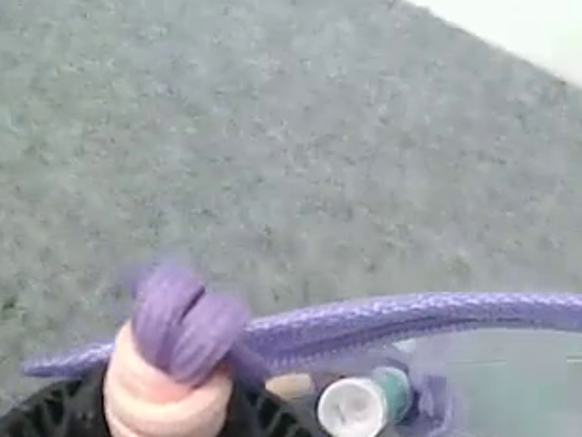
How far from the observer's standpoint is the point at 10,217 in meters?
0.370

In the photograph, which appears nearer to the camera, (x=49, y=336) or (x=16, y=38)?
(x=49, y=336)

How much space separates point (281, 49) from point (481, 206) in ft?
0.467

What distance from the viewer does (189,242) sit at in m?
0.377

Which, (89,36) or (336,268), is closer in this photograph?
(336,268)

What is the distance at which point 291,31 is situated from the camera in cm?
48.6

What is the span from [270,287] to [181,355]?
256 millimetres

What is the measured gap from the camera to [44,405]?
0.376 feet

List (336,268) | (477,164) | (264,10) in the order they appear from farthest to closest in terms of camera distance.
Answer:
(264,10) > (477,164) > (336,268)

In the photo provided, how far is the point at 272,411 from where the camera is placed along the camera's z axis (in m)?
0.121

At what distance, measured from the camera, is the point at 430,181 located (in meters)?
0.424

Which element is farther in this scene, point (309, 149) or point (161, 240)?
point (309, 149)

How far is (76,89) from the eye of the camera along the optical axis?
1.409ft

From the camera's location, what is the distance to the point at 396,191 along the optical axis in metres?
0.417

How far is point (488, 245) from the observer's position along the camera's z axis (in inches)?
15.88

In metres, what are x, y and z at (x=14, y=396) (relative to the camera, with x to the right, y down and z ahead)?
(-0.105, 0.068, 0.315)

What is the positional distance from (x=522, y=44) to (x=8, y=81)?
287 millimetres

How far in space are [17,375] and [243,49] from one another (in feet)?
0.750

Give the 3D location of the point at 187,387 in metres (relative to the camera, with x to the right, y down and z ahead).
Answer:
(-0.014, 0.023, 0.115)

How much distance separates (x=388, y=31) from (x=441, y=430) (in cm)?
25.7

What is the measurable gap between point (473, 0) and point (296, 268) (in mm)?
219

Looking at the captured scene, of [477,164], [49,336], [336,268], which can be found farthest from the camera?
[477,164]

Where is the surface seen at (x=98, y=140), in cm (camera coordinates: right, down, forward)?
(-9.4, -3.8, 40.9)
